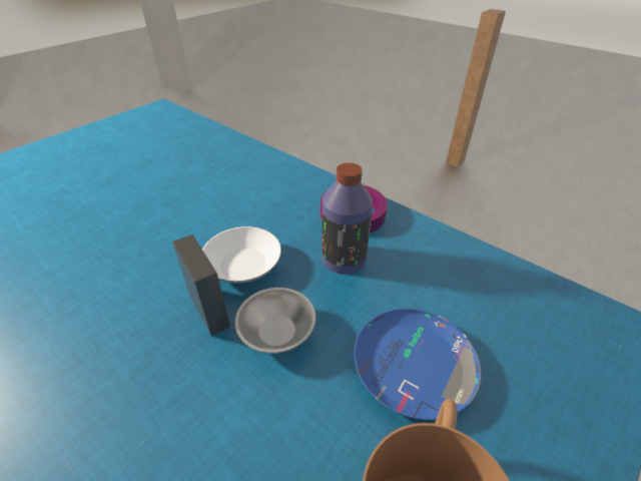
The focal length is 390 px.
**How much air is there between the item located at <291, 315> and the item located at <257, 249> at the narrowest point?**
26 mm

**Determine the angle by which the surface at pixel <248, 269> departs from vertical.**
90°

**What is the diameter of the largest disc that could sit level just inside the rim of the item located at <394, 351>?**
129 mm

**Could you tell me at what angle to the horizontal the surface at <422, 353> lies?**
0°

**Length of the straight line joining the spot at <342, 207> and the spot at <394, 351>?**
172 mm

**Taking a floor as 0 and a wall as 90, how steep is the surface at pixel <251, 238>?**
44°

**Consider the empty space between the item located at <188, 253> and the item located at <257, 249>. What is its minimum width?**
5 mm

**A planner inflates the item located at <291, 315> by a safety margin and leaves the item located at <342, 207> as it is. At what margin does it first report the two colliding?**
74 mm

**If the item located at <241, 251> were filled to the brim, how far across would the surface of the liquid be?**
102 mm

